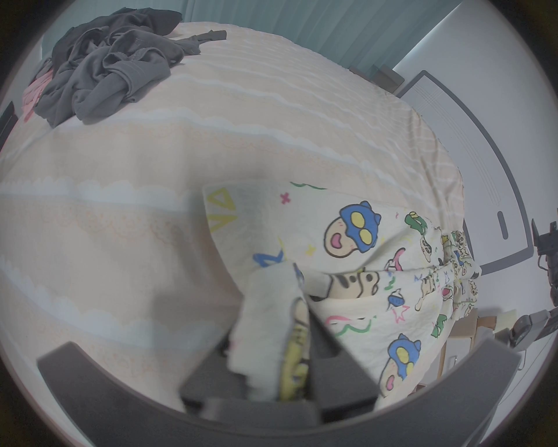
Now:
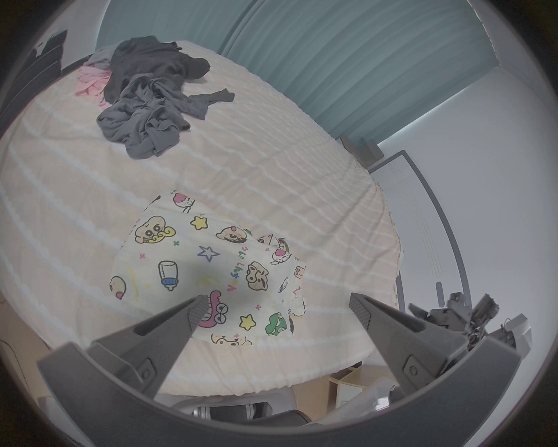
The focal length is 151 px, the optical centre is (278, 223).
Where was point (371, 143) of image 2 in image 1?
[385, 68]
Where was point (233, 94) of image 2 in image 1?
[224, 32]
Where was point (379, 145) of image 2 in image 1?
[395, 69]
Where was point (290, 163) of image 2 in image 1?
[336, 88]
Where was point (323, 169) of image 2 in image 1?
[364, 96]
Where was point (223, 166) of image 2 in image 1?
[264, 90]
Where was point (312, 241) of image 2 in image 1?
[411, 183]
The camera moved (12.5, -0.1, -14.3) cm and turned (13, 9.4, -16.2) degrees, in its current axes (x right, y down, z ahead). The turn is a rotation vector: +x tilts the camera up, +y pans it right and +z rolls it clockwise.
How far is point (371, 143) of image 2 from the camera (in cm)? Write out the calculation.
In image 1: (385, 68)
Lens distortion: too large to triangulate
Estimated depth ≈ 140.0 cm
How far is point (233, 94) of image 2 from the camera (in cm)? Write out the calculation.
In image 1: (224, 32)
Lens distortion: too large to triangulate
Estimated depth ≈ 45.0 cm
